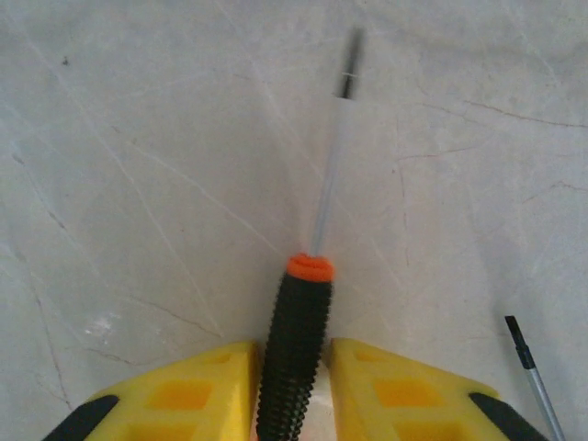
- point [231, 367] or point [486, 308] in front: Point [231, 367].
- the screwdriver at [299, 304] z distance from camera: 8.3 cm.
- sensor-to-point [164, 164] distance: 8.2 cm.
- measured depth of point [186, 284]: 8.7 cm.
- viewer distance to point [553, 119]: 8.7 cm.
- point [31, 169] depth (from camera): 8.1 cm.
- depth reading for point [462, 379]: 6.8 cm.
